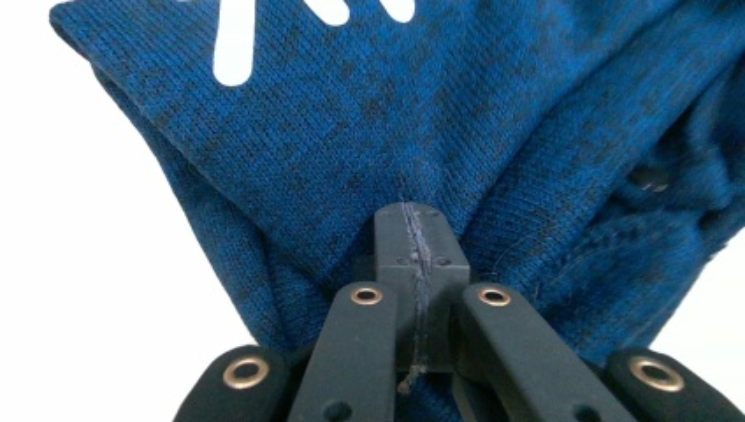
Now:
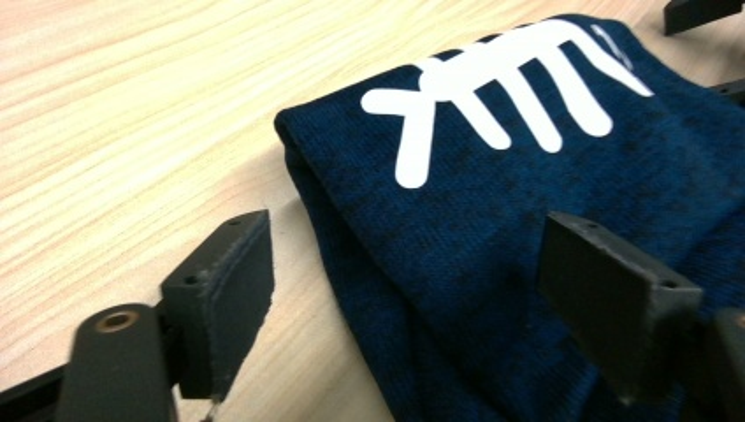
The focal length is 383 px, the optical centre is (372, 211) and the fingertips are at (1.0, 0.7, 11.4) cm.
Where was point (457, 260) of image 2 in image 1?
[291, 164]
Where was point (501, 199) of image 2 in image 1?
[340, 87]
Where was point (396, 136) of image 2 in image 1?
[212, 24]
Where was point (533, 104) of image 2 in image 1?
out of view
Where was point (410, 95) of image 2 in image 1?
out of view
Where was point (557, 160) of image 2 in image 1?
[409, 31]
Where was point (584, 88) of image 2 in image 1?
out of view
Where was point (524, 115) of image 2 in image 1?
out of view
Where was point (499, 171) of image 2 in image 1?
[337, 52]
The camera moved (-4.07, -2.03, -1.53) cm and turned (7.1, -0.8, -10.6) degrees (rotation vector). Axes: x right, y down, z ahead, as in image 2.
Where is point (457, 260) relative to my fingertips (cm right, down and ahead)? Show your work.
Same point in image 1: (291, 164)
Lens distortion: small
Without the rotation = (291, 164) rotated by (-7.1, 0.8, 10.6) degrees = (303, 198)
Disparity in x = 303 - 457 = -154 px
Pixels from centre = 303 - 372 = -69 px
Depth = (focal length · move right - pixels from centre · move ahead) / disparity = (383 · (-4.07) - (-69) · (-1.53)) / (-154) = (-1558.81 - 105.57) / (-154) = -1664.38 / (-154) = 10.8 cm
Right of the camera = (x - centre x) · depth / focal length = (457 - 372) · 10.8 / 383 = 2.4 cm
Down from the camera = (y - centre y) · depth / focal length = (260 - 211) · 10.8 / 383 = 1.4 cm
Offset = (right, down, depth) - fingertips = (2.4, 1.4, 10.8) - (1.0, 0.7, 11.4) = (1.4, 0.7, -0.6) cm
If I closed now, would that point be between the fingertips? yes
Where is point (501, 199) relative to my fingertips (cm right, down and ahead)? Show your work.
Same point in image 1: (340, 87)
Lens distortion: small
Without the rotation = (340, 87) rotated by (-7.1, 0.8, 10.6) degrees = (365, 134)
Disparity in x = 365 - 501 = -136 px
Pixels from centre = 365 - 372 = -7 px
Depth = (focal length · move right - pixels from centre · move ahead) / disparity = (383 · (-4.07) - (-7) · (-1.53)) / (-136) = (-1558.81 - 10.71) / (-136) = -1569.52 / (-136) = 11.5 cm
Right of the camera = (x - centre x) · depth / focal length = (501 - 372) · 11.5 / 383 = 3.9 cm
Down from the camera = (y - centre y) · depth / focal length = (199 - 211) · 11.5 / 383 = -0.4 cm
Offset = (right, down, depth) - fingertips = (3.9, -0.4, 11.5) - (1.0, 0.7, 11.4) = (2.9, -1.1, 0.1) cm
If I closed now, would that point be between the fingertips? maybe
